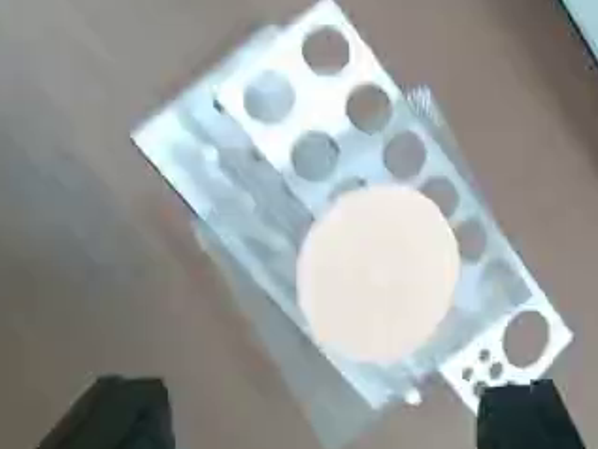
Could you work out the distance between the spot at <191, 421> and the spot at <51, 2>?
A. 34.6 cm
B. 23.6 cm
B.

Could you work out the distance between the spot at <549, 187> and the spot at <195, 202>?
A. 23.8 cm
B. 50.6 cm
A.

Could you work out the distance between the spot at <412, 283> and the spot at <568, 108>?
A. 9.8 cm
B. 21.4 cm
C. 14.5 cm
B.

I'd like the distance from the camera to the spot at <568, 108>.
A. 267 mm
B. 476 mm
B.

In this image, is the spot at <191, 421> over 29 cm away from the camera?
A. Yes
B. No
A.

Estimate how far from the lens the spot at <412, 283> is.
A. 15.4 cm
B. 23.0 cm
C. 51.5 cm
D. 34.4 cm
D.

